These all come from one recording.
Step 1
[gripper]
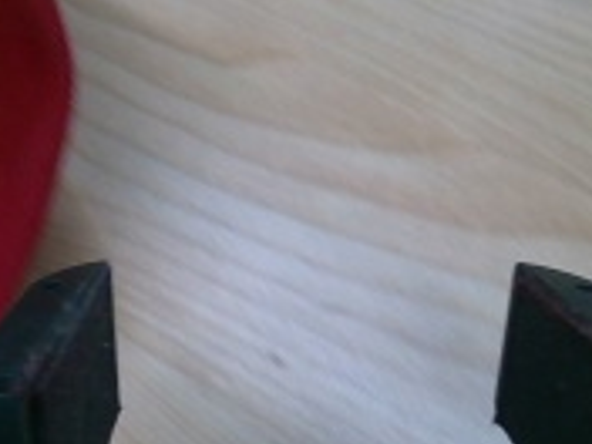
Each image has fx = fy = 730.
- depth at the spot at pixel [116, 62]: 194 millimetres
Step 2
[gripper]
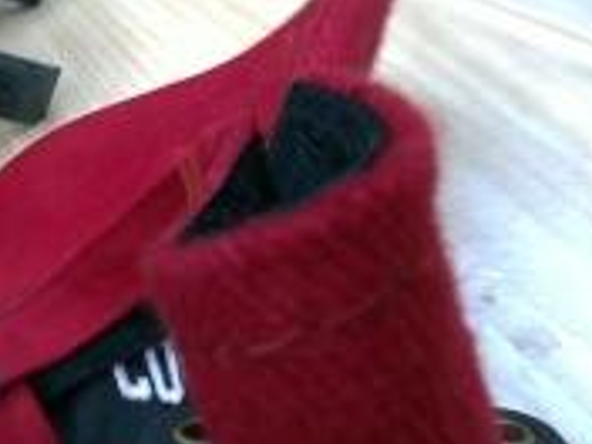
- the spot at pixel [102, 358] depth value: 190 millimetres
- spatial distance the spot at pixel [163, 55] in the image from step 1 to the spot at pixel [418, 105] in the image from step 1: 68 millimetres
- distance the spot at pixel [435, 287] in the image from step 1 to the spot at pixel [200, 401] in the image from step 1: 54 millimetres
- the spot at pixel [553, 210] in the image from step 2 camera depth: 209 millimetres
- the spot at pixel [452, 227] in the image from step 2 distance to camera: 212 millimetres
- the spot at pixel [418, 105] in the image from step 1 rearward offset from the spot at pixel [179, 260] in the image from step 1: 27 millimetres
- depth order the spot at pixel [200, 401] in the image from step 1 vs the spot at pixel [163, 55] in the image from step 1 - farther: the spot at pixel [163, 55] in the image from step 1
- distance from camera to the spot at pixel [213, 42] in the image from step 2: 287 millimetres
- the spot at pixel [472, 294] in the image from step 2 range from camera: 198 millimetres
